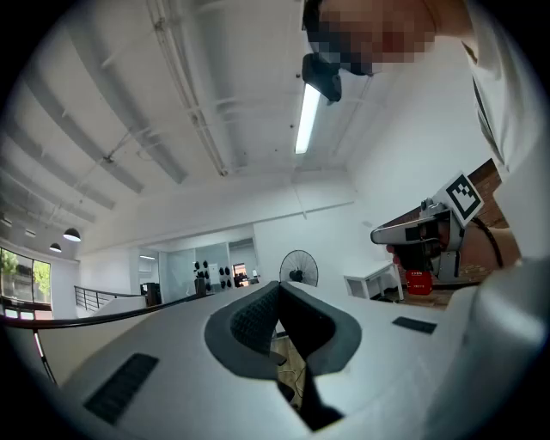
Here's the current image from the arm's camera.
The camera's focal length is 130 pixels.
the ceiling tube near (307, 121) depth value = 146cm
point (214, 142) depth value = 193cm
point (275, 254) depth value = 234cm
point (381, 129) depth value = 164cm
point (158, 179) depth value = 247cm
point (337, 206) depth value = 268cm
